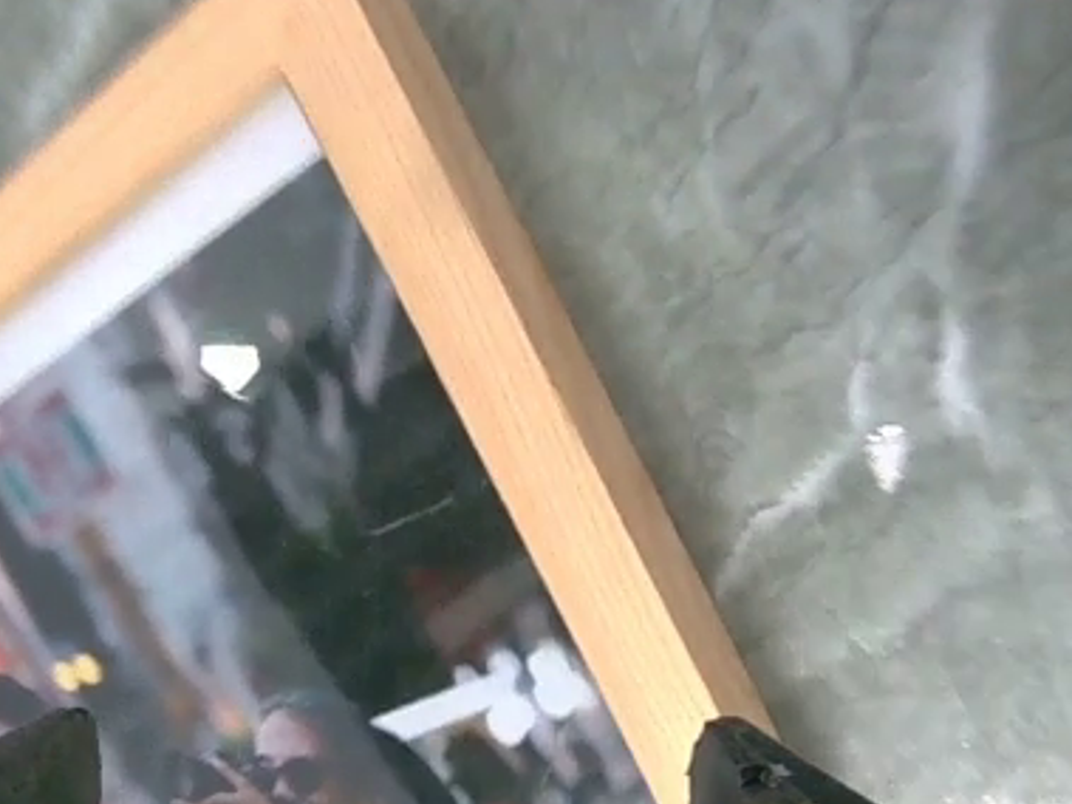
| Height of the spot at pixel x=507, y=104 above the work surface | 0.000 metres |
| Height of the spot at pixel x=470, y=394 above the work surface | 0.018 metres |
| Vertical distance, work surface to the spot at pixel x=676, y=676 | 0.017 metres |
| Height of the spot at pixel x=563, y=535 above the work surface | 0.016 metres |
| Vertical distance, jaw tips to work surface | 0.103 metres |
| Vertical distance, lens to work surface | 0.221 metres |
